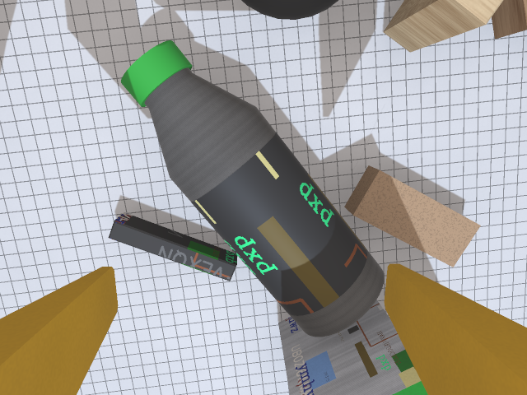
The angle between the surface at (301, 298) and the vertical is 64 deg.
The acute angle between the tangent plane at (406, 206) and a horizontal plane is 0 deg.
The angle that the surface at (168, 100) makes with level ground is 25 deg.
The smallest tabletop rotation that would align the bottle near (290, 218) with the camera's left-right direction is 52 deg.
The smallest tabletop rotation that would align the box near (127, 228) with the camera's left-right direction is 22 deg.
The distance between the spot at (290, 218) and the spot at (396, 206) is 6.9 centimeters.
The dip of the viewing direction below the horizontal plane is 77 deg.
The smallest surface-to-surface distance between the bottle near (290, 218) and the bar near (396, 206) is 0.7 centimeters.
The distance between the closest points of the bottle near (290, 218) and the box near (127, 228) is 0.8 centimeters.
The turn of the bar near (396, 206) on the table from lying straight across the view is 28 deg.
